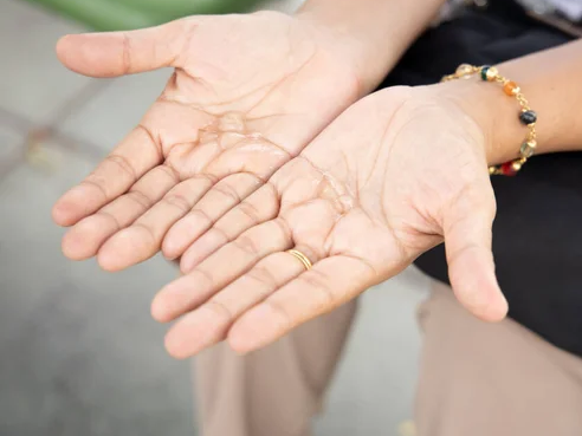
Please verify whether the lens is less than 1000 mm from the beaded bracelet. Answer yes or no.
yes
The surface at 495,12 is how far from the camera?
I'd estimate 624 mm.
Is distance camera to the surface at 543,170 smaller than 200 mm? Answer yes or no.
no
